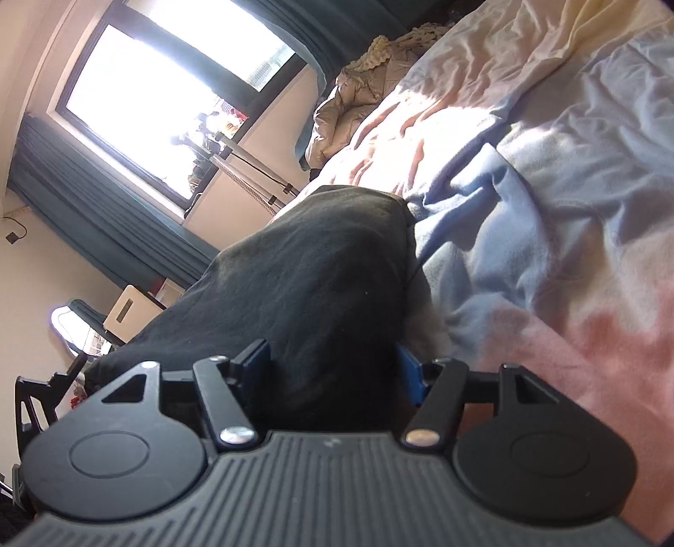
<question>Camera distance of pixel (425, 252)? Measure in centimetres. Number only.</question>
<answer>21.3</answer>
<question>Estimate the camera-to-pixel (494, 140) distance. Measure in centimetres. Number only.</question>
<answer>21.6</answer>
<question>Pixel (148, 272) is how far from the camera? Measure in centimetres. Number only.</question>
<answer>187.5</answer>
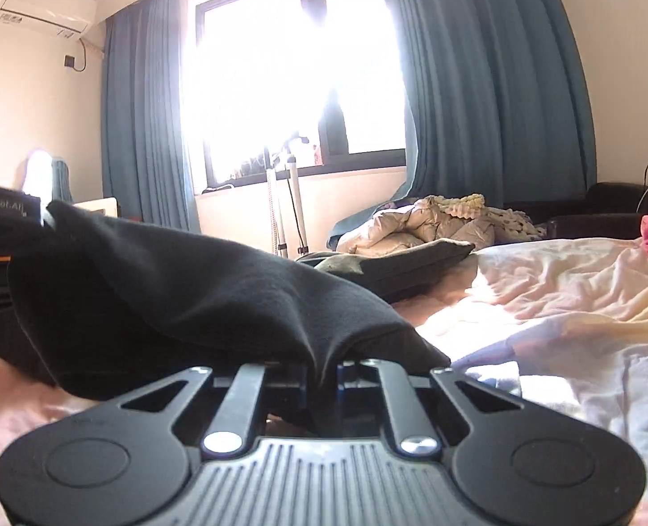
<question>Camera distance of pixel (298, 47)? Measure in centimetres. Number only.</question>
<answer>174.7</answer>
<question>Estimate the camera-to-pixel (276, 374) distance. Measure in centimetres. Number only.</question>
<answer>9.5</answer>
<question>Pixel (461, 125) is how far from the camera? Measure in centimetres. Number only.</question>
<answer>148.4</answer>
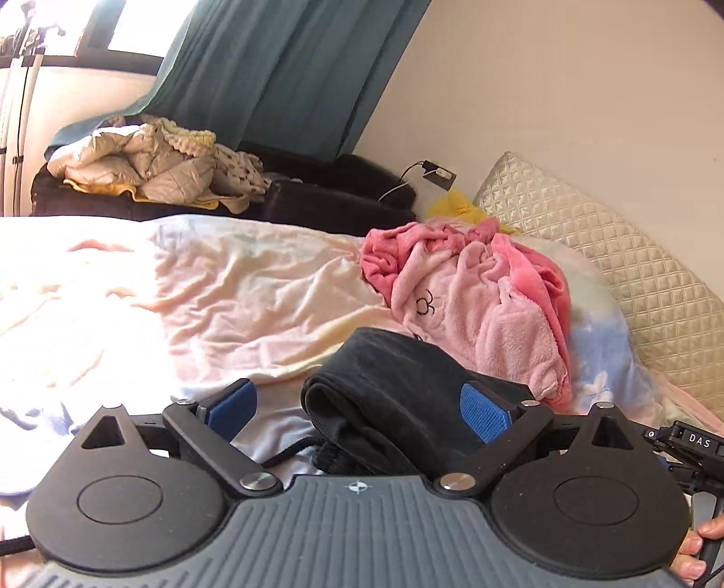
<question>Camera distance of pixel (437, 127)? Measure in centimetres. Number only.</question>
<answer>142.7</answer>
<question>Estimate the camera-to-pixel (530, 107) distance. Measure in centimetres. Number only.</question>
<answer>107.1</answer>
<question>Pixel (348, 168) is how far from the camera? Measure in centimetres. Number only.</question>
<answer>173.4</answer>
